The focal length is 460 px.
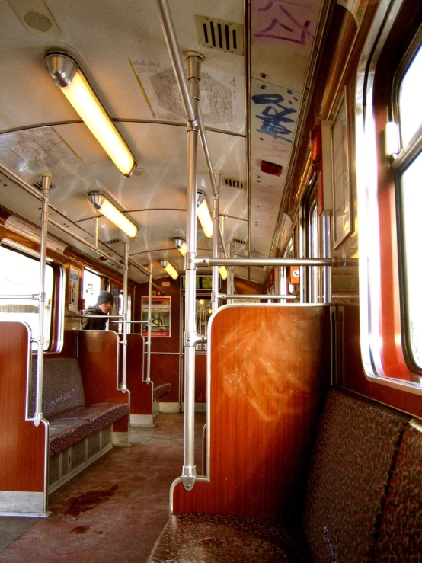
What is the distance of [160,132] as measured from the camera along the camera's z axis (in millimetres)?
3500

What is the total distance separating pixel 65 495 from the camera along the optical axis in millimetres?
3723

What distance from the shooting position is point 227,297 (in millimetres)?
3334

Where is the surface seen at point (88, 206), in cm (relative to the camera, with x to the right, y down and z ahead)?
(-132, -82, 498)

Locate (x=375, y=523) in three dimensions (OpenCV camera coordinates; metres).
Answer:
(0.39, 0.57, 1.08)

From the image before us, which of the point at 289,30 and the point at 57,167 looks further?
the point at 57,167

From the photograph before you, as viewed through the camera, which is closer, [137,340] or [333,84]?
[333,84]

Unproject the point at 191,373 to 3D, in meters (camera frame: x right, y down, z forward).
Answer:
(-0.09, 0.41, 2.06)

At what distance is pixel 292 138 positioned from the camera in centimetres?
321

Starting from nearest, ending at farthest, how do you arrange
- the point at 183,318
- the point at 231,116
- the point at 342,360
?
the point at 342,360 → the point at 231,116 → the point at 183,318

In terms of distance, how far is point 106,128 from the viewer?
3111 mm

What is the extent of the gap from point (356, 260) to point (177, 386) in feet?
24.8

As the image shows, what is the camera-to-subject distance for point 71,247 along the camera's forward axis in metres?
6.03

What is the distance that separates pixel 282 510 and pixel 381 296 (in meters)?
0.99

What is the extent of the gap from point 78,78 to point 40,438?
2.54 m

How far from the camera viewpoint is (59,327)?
5.45m

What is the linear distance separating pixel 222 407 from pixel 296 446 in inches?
14.0

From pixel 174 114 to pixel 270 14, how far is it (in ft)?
4.02

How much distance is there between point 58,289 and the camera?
18.6ft

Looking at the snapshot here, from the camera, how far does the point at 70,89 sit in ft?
8.71

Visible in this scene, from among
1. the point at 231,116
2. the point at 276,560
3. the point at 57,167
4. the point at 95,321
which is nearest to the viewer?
the point at 276,560

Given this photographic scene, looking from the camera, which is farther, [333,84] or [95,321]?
[95,321]

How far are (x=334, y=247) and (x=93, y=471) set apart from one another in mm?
3464
